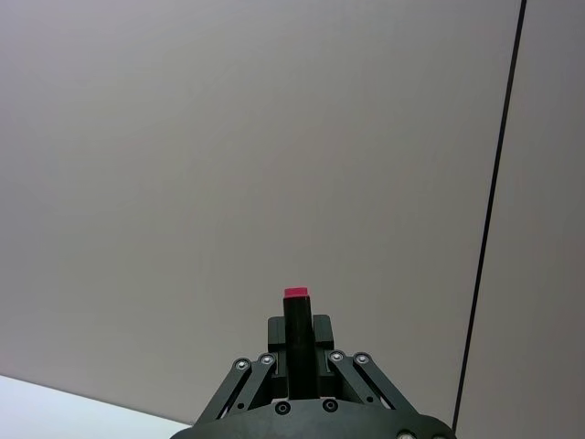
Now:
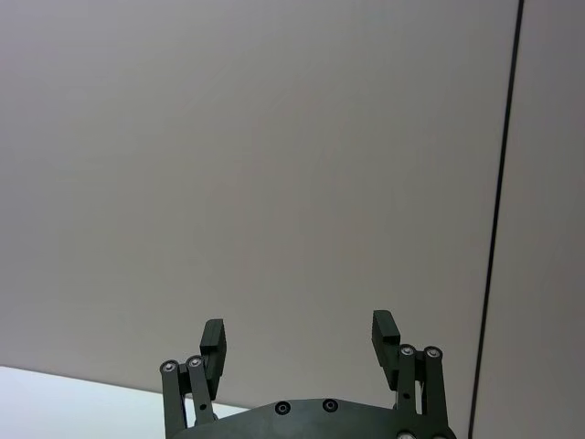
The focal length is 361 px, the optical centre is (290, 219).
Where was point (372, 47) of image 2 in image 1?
[369, 113]
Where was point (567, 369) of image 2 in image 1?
[534, 418]
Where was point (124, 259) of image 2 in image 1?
[134, 284]
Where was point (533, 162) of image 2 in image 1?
[512, 230]
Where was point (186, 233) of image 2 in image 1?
[191, 266]
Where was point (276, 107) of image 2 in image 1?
[278, 160]
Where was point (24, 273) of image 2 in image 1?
[43, 288]
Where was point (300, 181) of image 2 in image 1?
[297, 229]
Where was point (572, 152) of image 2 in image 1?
[548, 224]
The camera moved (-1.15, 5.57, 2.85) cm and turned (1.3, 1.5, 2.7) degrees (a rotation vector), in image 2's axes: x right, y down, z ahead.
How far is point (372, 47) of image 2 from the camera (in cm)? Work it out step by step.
In image 1: (369, 113)
Lens distortion: small
Without the rotation = (369, 113) rotated by (-1.3, -1.5, -2.7) degrees = (354, 119)
Parallax in y = 119 − 47 = 72 px
Pixels from centre = 119 − 219 = -100 px
Depth = (focal length × move down − pixels from centre × move ahead) / parallax = (361 × 5.57 − (-100) × 2.85) / 72 = (2010.77 − (-285)) / 72 = 2295.77 / 72 = 31.9 cm
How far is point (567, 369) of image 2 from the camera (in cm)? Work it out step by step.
In image 1: (534, 418)
Lens distortion: small
Without the rotation = (534, 418) rotated by (-1.3, -1.5, -2.7) degrees = (533, 414)
Parallax in y = 414 − 369 = 45 px
Pixels from centre = 414 − 219 = 195 px
Depth = (focal length × move down − pixels from centre × move ahead) / parallax = (361 × 5.57 − 195 × 2.85) / 45 = (2010.77 − 555.75) / 45 = 1455.02 / 45 = 32.3 cm
